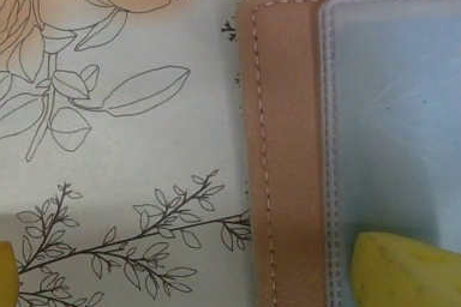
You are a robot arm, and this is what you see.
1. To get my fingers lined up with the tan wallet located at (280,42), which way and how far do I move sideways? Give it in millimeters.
right 19mm
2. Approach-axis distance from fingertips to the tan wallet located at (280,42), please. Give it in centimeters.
1.9cm
